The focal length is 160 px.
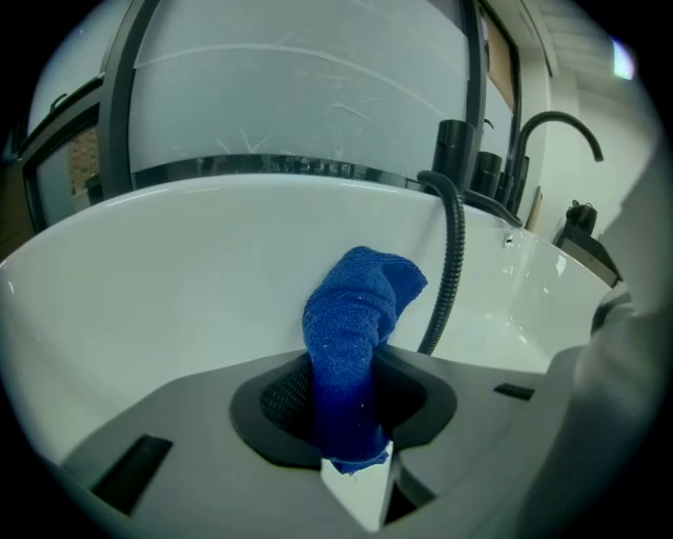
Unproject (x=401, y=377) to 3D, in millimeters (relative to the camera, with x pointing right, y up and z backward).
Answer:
(32, -54, -67)

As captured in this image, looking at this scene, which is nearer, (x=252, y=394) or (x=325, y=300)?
(x=252, y=394)

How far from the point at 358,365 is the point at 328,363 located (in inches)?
0.65

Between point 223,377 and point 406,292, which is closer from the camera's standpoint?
point 223,377

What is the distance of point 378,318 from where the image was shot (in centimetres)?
9.7

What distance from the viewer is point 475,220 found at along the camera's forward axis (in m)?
0.130

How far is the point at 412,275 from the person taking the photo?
0.358 ft

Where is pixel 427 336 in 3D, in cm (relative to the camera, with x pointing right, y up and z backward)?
(8.5, -6.4, -13.3)

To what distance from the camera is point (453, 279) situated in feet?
0.381

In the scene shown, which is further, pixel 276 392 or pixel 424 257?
pixel 424 257

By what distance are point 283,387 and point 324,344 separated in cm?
3.2

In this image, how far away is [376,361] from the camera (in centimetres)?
8.5

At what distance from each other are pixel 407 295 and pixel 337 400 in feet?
0.271

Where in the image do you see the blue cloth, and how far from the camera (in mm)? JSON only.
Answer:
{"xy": [357, 338], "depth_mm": 88}

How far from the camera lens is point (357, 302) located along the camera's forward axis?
97mm

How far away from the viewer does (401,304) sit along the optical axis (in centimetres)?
11.1

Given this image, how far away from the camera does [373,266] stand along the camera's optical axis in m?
0.105
